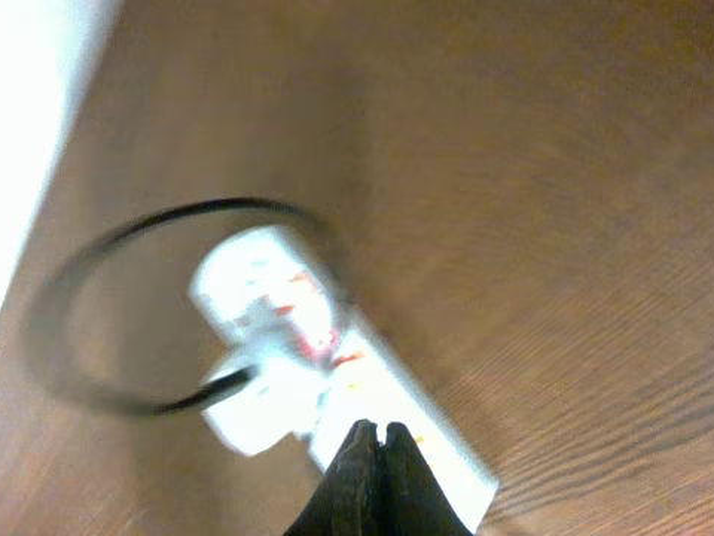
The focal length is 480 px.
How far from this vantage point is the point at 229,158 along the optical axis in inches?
11.89

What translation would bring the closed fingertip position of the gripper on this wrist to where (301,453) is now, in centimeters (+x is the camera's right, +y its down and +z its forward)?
(-4.0, 8.4, 21.6)

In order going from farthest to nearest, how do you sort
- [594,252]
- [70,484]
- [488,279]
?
[70,484] > [488,279] > [594,252]

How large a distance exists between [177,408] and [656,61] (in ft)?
1.194

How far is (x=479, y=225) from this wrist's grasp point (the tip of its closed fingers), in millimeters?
152

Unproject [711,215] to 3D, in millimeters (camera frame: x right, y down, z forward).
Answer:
(137, -20, 178)

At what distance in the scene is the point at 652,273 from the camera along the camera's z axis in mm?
192

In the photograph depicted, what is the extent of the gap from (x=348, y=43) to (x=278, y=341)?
155mm

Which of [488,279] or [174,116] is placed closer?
[488,279]

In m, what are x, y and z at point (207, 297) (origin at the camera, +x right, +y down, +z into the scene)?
(-0.089, 0.017, 0.295)

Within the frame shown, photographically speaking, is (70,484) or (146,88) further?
(70,484)

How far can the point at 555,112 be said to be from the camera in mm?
201

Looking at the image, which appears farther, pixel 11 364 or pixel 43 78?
pixel 11 364

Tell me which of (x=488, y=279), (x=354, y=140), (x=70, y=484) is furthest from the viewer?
(x=70, y=484)

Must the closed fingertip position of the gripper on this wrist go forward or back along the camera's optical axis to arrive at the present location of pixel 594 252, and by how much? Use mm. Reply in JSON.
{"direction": "forward", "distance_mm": 107}

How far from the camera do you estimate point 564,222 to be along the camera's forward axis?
0.677ft

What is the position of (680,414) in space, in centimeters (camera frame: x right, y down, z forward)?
(13.6, 6.2, 19.4)

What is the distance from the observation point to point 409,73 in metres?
0.233

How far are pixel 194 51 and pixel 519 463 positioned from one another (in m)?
0.301

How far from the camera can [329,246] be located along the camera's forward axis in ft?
0.897

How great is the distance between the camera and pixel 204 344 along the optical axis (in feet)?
1.122

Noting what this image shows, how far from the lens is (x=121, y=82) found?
1.123ft

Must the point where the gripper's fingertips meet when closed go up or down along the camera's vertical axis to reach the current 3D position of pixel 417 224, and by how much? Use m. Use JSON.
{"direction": "up", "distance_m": 0.057}

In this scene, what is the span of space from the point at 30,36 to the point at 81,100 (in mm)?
52

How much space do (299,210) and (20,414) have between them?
41.8 centimetres

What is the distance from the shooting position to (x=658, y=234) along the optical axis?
0.618ft
